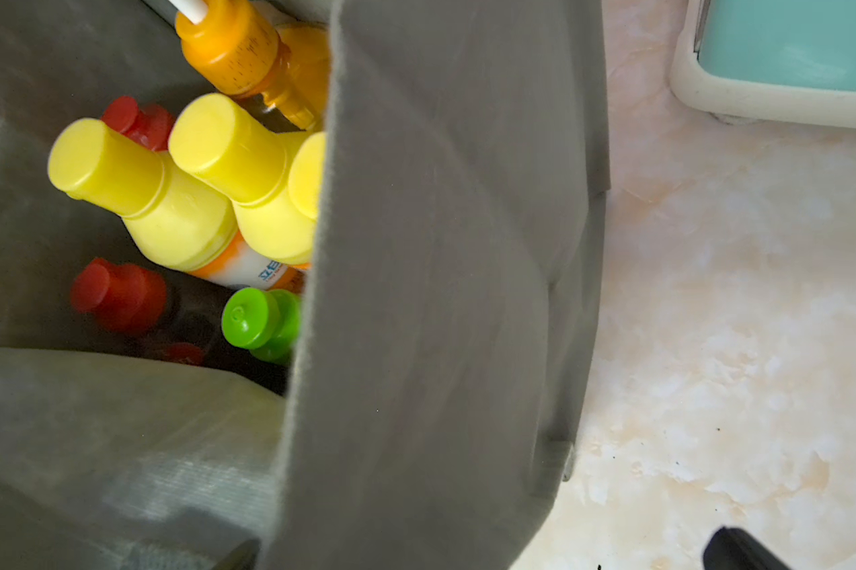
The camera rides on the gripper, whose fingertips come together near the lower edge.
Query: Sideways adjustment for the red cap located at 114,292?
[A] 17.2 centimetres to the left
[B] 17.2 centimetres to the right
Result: A
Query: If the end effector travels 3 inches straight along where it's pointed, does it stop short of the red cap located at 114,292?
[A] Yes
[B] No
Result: A
